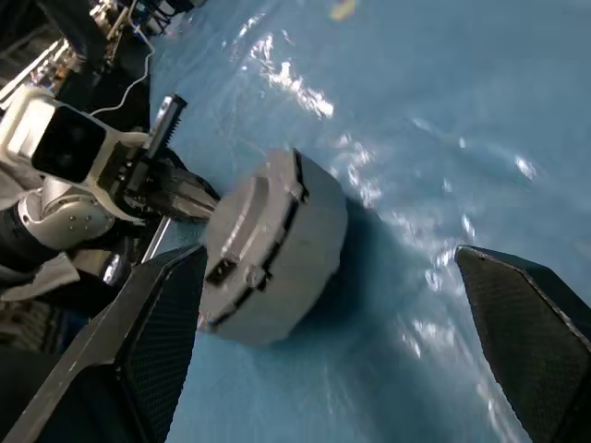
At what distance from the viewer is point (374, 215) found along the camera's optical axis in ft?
0.574

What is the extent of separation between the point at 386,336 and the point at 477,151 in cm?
8.5

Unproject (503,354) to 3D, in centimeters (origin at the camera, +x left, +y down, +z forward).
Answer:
(-4.6, 2.8, 7.9)

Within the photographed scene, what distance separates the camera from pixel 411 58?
0.685ft

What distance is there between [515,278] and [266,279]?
84 millimetres

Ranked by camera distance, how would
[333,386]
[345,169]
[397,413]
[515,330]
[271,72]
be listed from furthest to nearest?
1. [271,72]
2. [345,169]
3. [333,386]
4. [397,413]
5. [515,330]

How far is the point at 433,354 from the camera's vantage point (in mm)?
130

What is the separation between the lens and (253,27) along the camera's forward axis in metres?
0.452

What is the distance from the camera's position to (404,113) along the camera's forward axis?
19.1 centimetres

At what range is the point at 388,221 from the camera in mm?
168

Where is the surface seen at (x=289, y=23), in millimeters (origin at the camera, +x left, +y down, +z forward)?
(2, -213, 379)

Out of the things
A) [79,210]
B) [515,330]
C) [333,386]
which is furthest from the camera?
[79,210]

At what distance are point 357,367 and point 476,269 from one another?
75 mm

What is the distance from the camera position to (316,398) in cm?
15.3

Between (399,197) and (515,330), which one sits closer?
(515,330)

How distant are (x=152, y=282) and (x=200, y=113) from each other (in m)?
0.403

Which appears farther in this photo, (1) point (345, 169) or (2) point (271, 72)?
(2) point (271, 72)

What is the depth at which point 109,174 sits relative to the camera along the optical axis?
0.790 feet

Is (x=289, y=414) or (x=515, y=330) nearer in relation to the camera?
(x=515, y=330)

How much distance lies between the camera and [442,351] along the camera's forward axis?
0.421ft

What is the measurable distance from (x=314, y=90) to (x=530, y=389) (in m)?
0.243

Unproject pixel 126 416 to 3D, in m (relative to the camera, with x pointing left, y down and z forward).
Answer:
(0.028, 0.032, 0.061)

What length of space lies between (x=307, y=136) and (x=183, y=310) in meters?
0.189
